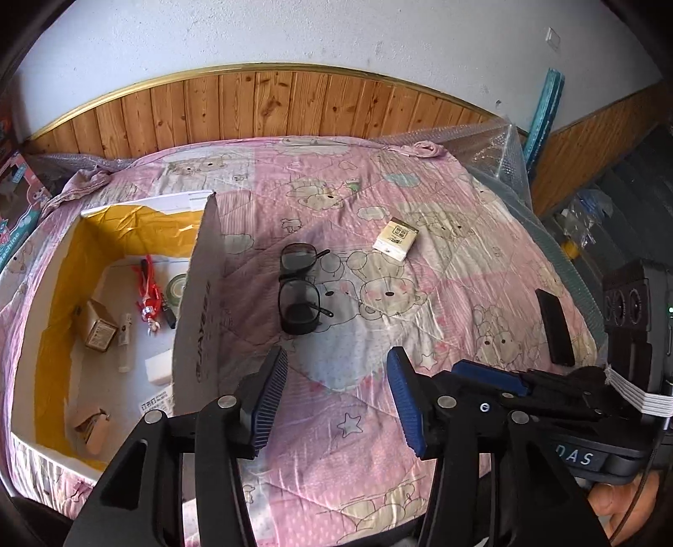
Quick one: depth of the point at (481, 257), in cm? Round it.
46 cm.
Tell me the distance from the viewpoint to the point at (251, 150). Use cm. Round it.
57 cm.
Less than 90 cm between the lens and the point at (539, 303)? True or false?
True.
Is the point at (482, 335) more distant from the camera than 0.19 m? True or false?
True.
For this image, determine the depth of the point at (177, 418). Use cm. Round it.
7 cm.
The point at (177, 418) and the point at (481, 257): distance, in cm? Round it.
54 cm.
